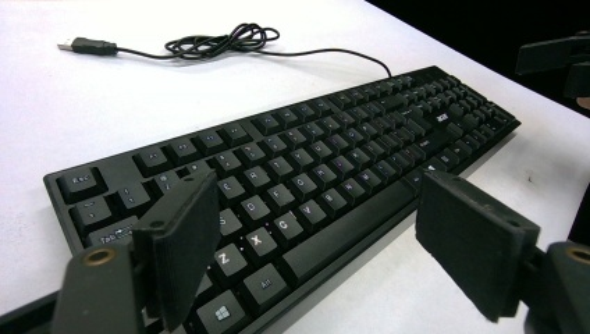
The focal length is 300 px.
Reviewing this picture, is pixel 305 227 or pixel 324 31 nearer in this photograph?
pixel 305 227

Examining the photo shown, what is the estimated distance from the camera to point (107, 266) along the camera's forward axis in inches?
2.45

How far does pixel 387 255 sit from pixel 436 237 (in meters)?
0.11

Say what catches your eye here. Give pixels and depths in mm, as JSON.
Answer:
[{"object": "keyboard", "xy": [313, 174], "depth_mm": 204}]

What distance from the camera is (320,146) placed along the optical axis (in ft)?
0.73

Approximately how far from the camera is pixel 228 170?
18.6 centimetres

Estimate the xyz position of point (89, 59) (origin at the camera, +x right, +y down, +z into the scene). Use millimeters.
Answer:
(-184, -97, 268)

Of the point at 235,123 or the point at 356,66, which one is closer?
the point at 235,123

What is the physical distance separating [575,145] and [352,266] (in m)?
0.38

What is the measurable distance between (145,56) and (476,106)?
13.93 inches

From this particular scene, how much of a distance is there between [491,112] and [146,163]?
35.7 cm

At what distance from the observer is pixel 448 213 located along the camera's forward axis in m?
0.09

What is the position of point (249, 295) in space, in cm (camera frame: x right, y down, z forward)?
(-2.1, 6.0, 14.1)

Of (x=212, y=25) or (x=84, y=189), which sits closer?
(x=84, y=189)

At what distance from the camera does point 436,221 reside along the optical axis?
9.2cm

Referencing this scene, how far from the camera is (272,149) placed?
0.21 meters

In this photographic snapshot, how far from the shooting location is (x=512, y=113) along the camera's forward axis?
15.71 inches

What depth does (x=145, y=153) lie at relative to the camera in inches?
7.05
